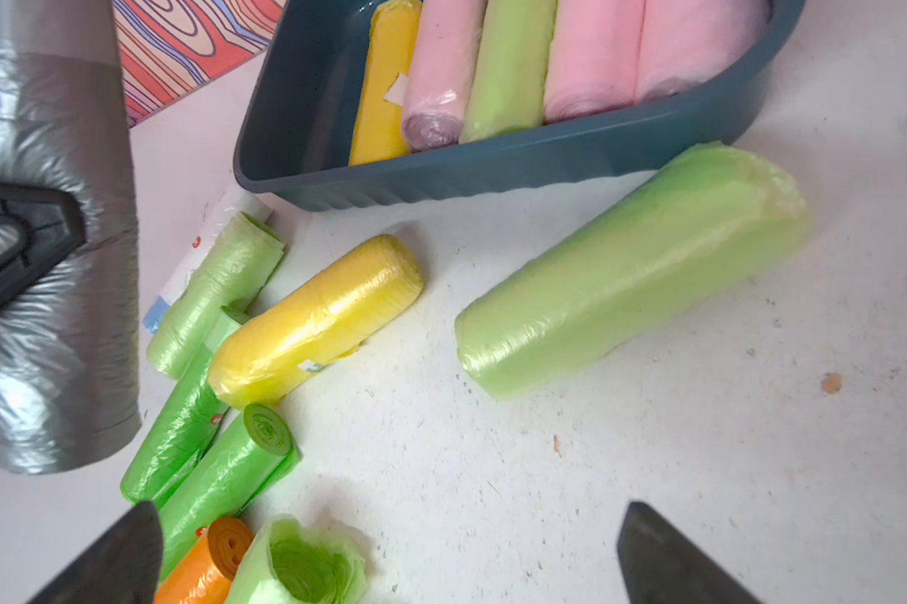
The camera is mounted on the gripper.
forward distance from the jaw tips along the tool axis to the yellow roll at pixel (366, 288): 0.20 meters
hand lateral shift for the light green roll at pixel (299, 579): left 0.05 meters
L/R of the yellow roll at pixel (366, 288) w.r.t. gripper: left
forward reach from fingertips to the light green roll at pixel (299, 579): 0.09 meters
